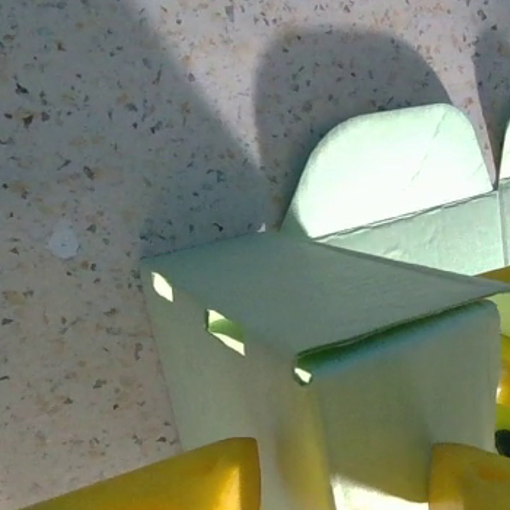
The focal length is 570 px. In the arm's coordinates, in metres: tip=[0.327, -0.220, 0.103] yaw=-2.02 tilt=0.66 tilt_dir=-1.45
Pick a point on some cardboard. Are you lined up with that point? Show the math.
Cardboard: pixel (395, 184)
Going straight down, the gripper lands at: (342, 471)
Offset right in the image ≈ 0.076 m
Offset up in the image ≈ 0.047 m
Image right, in the arm's axes = (cos(yaw), sin(yaw)) = (cos(-2.02), sin(-2.02)) = (-0.434, -0.901)
Image up, in the arm's axes = (-sin(yaw), cos(yaw)) = (0.901, -0.434)
Move = offset right * image right + offset up * image up = 0.076 * (-0.434, -0.901) + 0.047 * (0.901, -0.434) = (0.009, -0.089) m
New position = tip + move = (0.327, -0.220) + (0.009, -0.089) = (0.336, -0.309) m
Distance to move = sqrt(0.009^2 + (-0.089)^2) = 0.089 m
Lined up (within 0.02 m)? 0.089 >= 0.02, so no
